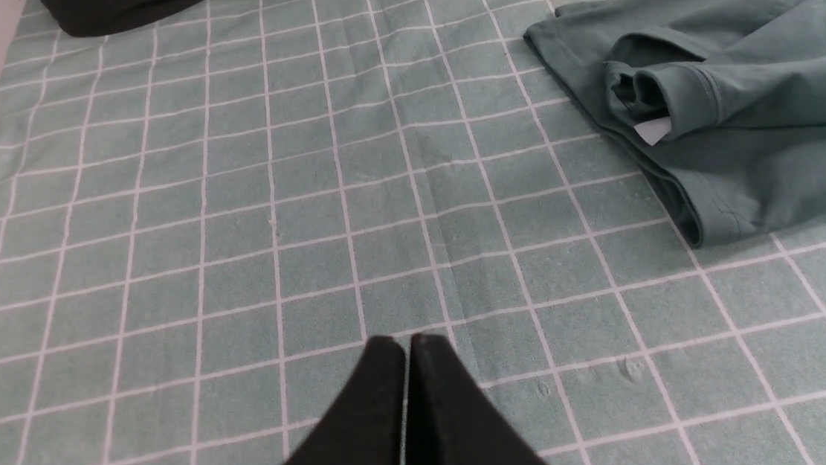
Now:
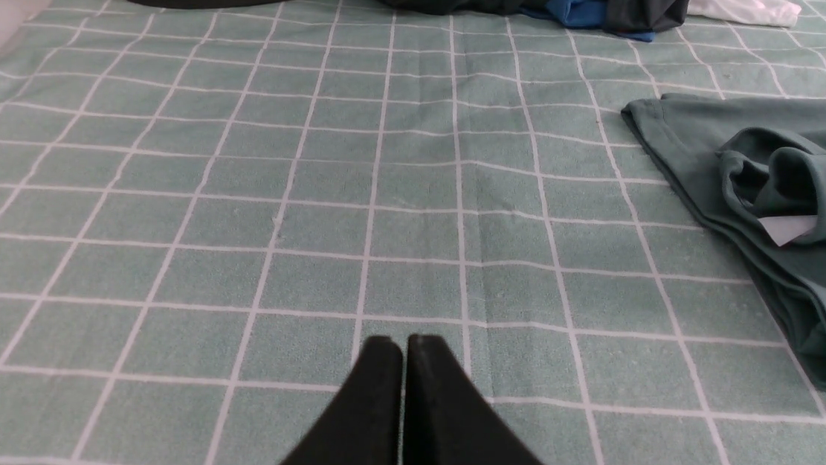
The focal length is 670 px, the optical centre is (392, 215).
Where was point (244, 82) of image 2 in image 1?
[203, 95]
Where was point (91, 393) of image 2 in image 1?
[187, 395]
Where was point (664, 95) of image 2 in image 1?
[557, 10]
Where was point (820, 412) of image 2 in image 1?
[694, 266]
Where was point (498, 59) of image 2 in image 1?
[411, 9]
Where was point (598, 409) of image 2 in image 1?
[539, 307]
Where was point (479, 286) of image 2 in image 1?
[439, 234]
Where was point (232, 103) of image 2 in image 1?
[200, 120]
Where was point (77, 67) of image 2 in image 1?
[59, 122]
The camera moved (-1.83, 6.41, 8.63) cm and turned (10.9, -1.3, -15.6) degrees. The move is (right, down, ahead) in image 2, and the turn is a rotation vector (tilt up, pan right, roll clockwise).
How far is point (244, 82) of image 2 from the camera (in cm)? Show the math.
Same point in image 1: (203, 95)
Lens distortion: small
Without the rotation = (203, 95) rotated by (-10.9, 1.3, 15.6) degrees = (244, 180)
Disparity in y = 180 - 82 = 98 px
Pixels from centre = 180 - 215 = -35 px
Depth = (focal length · move down - pixels from centre · move ahead) / disparity = (670 · 6.41 - (-35) · 8.63) / 98 = (4294.7 - (-302.05)) / 98 = 4596.75 / 98 = 46.9 cm
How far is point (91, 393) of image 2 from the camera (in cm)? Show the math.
Same point in image 1: (187, 395)
Lens distortion: small
Without the rotation = (187, 395) rotated by (-10.9, 1.3, 15.6) degrees = (130, 472)
Disparity in y = 472 - 393 = 79 px
Pixels from centre = 472 - 215 = 257 px
Depth = (focal length · move down - pixels from centre · move ahead) / disparity = (670 · 6.41 - 257 · 8.63) / 79 = (4294.7 - 2217.91) / 79 = 2076.79 / 79 = 26.3 cm
